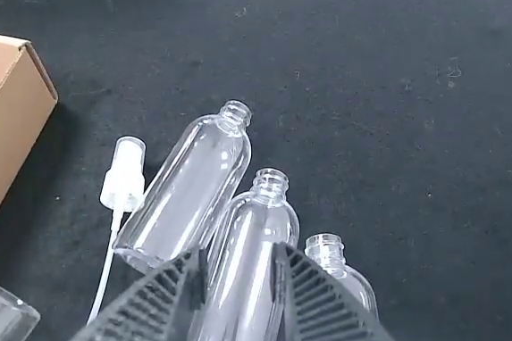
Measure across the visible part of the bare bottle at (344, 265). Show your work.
Real span ≈ 3.7 cm
Opposite edges: (312, 236), (373, 292)
Span in the image = √((373 − 312)² + (292 − 236)²) = 83 px
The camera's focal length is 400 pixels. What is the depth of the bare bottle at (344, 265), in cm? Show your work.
Depth = focal length × real span ÷ span in the image = 400 × 3.7 ÷ 83 = 17.8 cm
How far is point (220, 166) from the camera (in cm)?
20.9
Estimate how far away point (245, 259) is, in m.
0.183
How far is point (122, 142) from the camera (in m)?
0.223
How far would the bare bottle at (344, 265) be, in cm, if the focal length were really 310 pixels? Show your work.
Depth = focal length × real span ÷ span in the image = 310 × 3.7 ÷ 83 = 13.8 cm
